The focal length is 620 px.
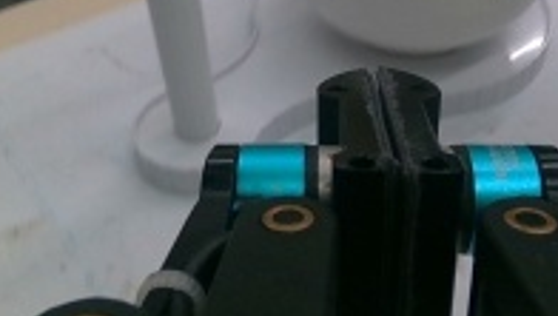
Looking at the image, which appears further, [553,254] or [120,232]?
[120,232]

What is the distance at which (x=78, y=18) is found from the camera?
0.388 metres

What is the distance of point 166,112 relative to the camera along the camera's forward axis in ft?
0.945

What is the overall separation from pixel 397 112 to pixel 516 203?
31 millimetres

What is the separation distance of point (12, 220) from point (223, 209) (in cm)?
20.6

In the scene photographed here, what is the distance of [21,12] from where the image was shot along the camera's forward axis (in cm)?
40.5

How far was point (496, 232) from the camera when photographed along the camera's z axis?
0.236ft

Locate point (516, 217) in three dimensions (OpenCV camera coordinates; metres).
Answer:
(0.029, 0.007, 0.075)

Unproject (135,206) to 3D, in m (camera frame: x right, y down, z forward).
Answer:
(-0.060, 0.020, 0.267)

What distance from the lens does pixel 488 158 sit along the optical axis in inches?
3.54

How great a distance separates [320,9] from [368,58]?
3.8 centimetres

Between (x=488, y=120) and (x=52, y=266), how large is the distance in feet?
0.667

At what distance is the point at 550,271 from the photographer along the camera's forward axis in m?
0.064

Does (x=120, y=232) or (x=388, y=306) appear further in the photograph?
(x=120, y=232)

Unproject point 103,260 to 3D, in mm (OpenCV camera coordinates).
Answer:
(-68, 40, 249)

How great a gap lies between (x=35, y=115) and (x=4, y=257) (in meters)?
0.084

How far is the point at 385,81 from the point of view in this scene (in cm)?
12.3

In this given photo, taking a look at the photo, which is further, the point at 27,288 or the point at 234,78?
the point at 234,78

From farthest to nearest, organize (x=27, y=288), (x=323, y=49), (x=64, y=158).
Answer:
(x=323, y=49)
(x=64, y=158)
(x=27, y=288)

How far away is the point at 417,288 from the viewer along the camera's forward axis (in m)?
0.088

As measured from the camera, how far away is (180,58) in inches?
9.64

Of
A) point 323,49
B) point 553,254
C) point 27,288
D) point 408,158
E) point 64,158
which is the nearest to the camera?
point 553,254
